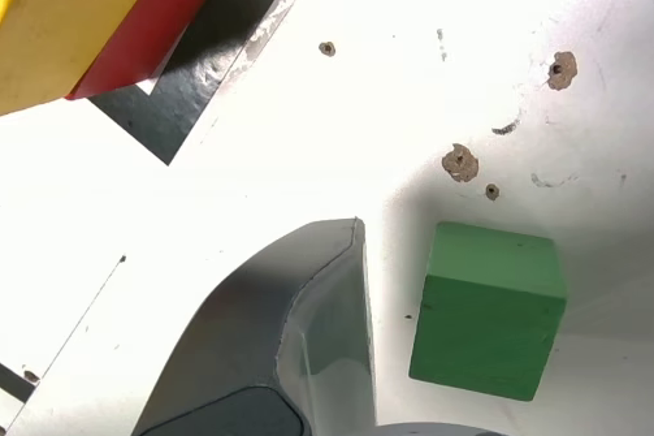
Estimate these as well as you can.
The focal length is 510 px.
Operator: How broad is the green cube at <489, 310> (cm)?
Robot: Maybe 4.0 centimeters.
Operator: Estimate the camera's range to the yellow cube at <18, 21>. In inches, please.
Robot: I'd say 3.8 inches.
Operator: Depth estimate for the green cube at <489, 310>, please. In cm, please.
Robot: That's 14.7 centimeters.
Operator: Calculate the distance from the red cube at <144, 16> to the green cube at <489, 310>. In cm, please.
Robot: My estimate is 12.5 centimeters.
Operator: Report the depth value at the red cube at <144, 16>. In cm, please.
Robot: 13.5 centimeters.
